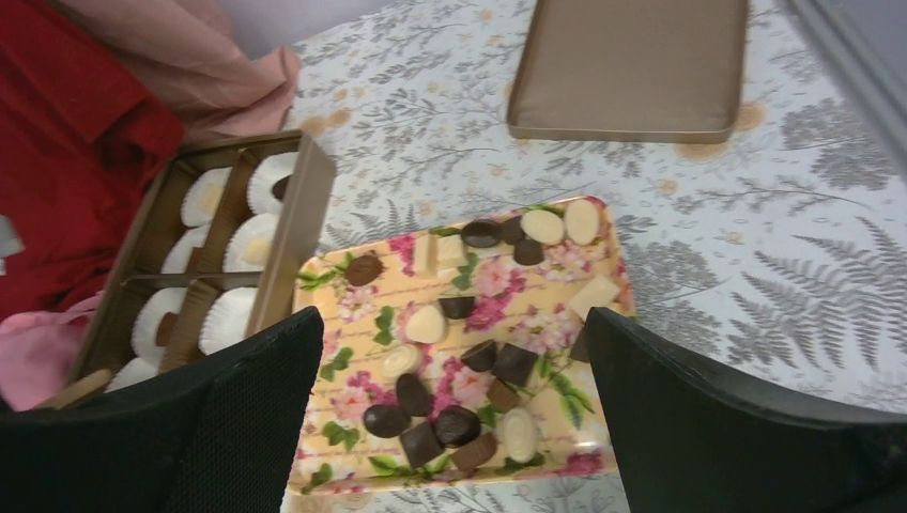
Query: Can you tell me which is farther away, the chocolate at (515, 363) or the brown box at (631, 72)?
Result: The brown box
